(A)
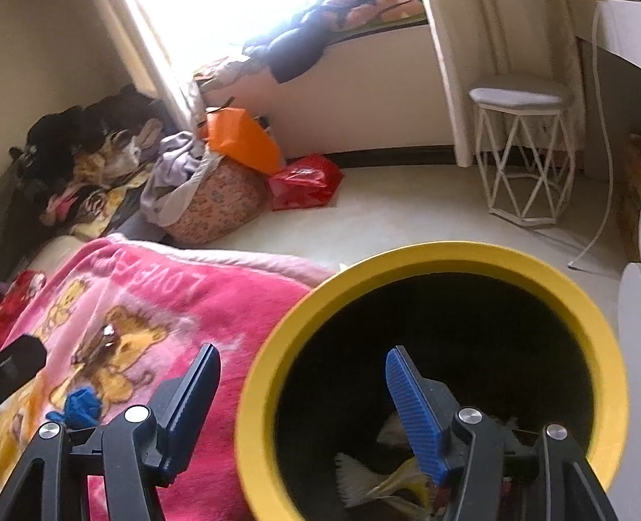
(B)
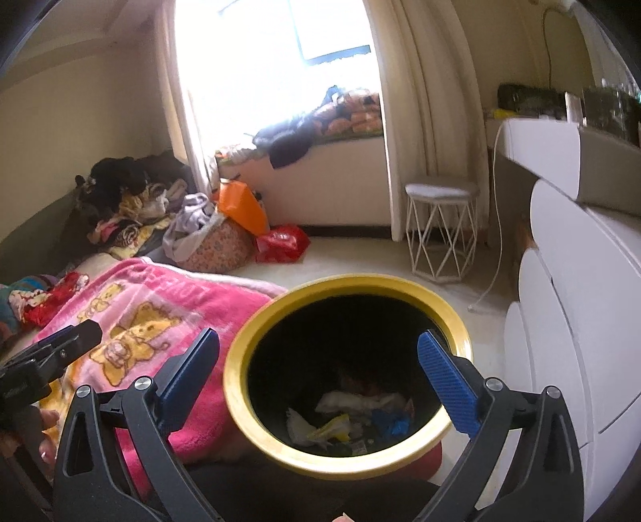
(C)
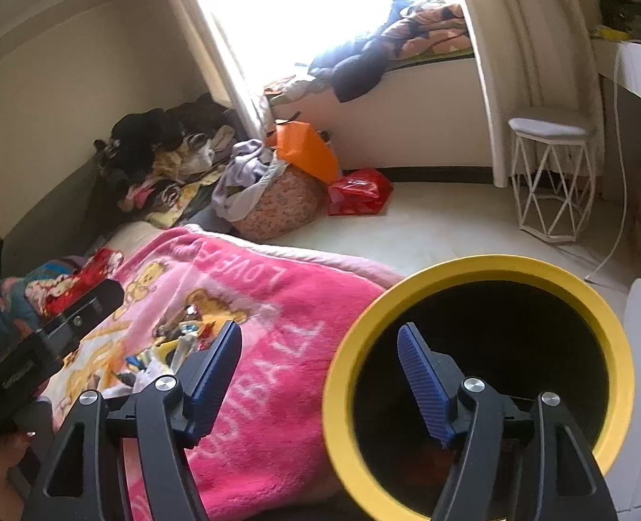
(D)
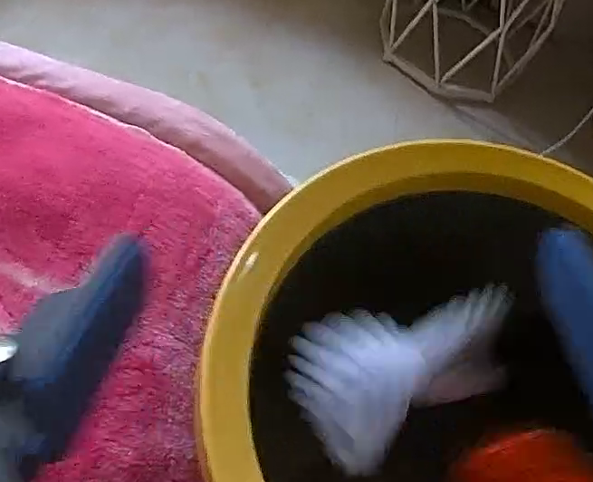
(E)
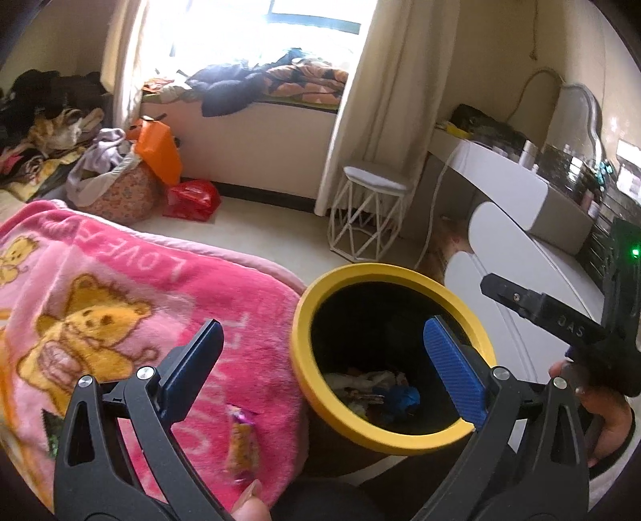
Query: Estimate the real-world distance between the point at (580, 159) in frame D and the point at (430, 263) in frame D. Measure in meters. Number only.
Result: 0.942
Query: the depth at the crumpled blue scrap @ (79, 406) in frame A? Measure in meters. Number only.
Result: 0.260
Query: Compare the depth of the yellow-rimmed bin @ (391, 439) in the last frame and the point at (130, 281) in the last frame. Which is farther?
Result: point at (130, 281) in the last frame
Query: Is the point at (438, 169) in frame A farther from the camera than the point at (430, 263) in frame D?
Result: yep
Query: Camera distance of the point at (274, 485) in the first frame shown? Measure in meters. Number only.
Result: 0.162
